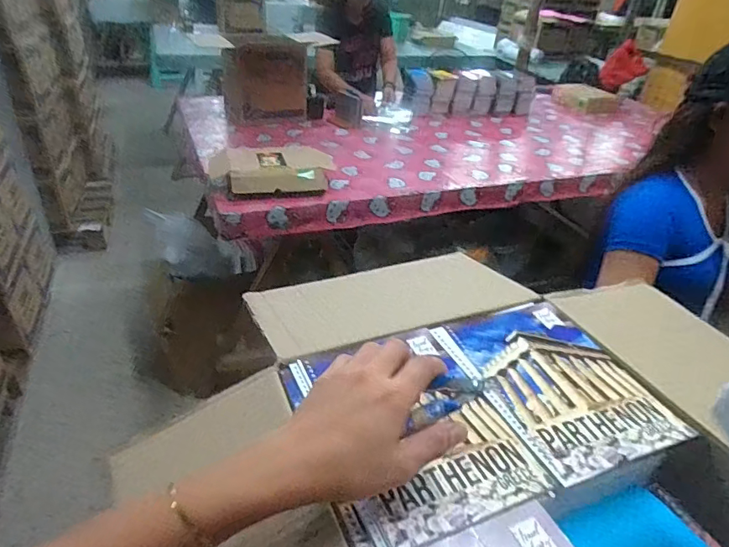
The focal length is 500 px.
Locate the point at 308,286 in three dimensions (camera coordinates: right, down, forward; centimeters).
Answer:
(-7.6, 1.7, 66.0)

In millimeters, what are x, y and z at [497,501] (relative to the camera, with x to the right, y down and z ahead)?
(100, 173, 384)

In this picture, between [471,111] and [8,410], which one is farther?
[471,111]

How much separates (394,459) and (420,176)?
1.502 m

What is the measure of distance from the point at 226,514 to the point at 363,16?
103.08 inches

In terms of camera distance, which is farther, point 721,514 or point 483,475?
point 721,514

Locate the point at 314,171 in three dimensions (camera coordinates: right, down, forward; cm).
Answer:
(-16.1, -32.2, 155.7)

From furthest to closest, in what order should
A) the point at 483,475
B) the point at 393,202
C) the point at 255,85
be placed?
1. the point at 255,85
2. the point at 393,202
3. the point at 483,475

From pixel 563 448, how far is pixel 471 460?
0.277ft

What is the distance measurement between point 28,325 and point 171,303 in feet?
2.492

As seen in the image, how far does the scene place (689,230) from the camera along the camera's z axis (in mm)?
960

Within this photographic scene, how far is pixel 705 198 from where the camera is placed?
96.6 centimetres

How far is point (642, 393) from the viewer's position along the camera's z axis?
1.622 ft

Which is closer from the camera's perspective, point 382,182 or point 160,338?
point 382,182

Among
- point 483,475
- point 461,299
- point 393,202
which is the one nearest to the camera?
point 483,475

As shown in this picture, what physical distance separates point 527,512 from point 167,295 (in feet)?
5.543

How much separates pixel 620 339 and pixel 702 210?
56.4cm

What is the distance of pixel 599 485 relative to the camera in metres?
0.419

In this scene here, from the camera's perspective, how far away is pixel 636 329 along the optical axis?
1.934 feet

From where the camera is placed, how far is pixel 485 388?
0.478 meters

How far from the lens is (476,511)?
375mm

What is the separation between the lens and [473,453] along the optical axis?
16.39 inches

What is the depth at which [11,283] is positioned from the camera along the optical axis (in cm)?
186.7
